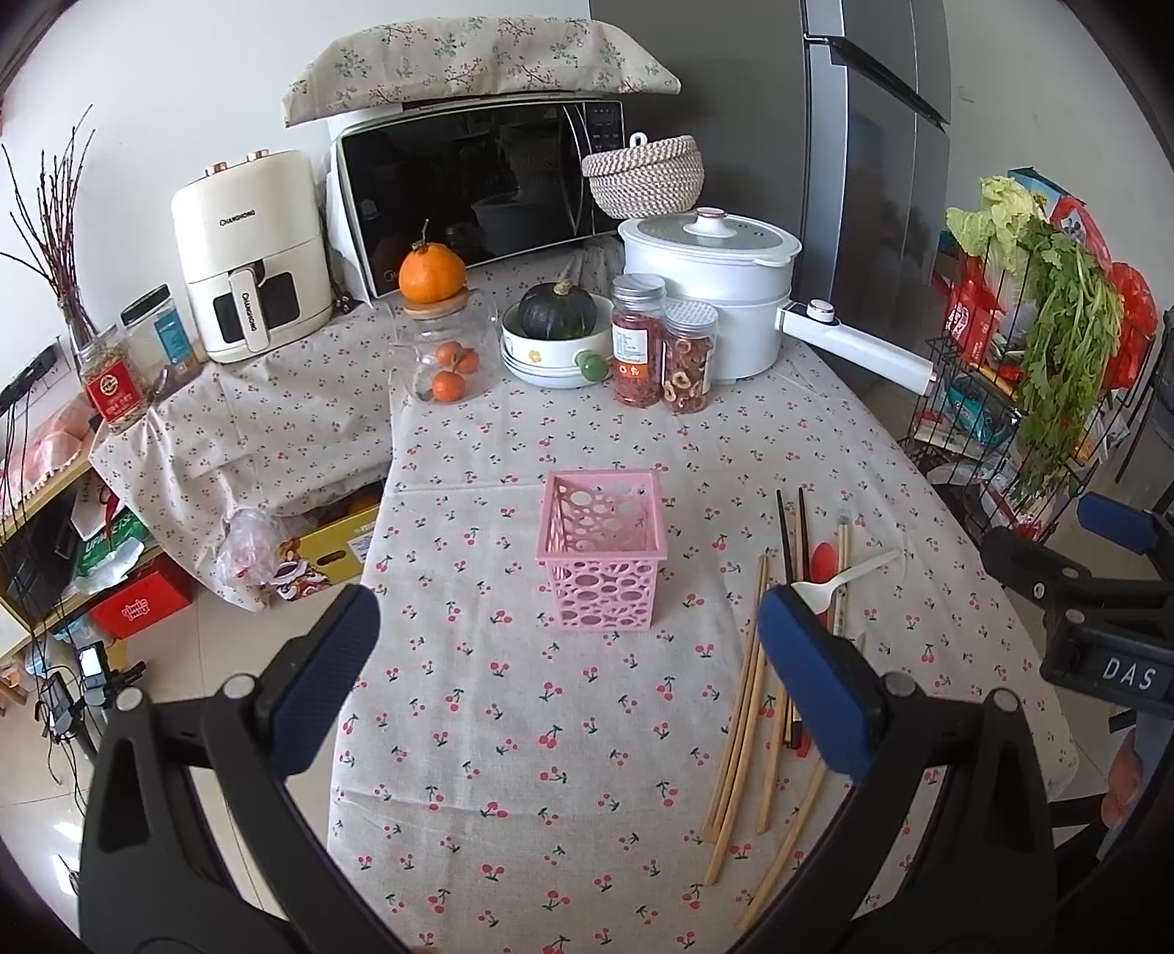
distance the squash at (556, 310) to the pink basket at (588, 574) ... 0.36 m
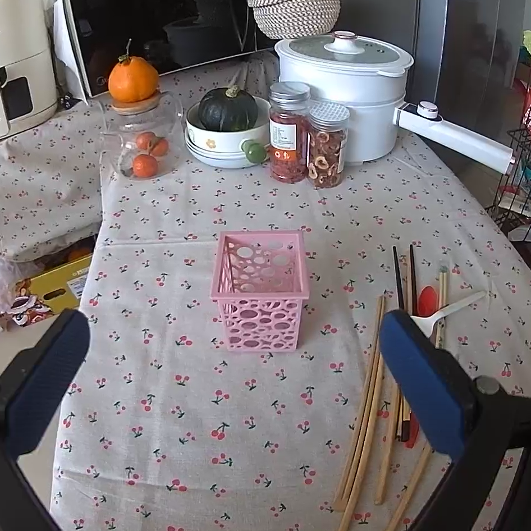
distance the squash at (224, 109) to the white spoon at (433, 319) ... 0.43 m
